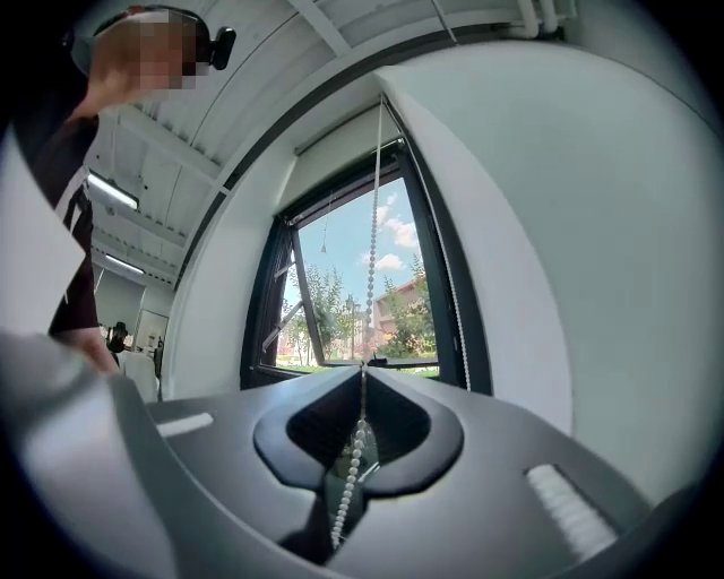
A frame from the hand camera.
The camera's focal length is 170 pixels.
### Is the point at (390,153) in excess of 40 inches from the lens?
no

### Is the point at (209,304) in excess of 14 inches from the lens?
yes

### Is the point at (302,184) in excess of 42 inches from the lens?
no

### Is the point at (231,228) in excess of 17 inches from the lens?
yes

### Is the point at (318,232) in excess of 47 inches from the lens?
no

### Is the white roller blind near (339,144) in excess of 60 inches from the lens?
no

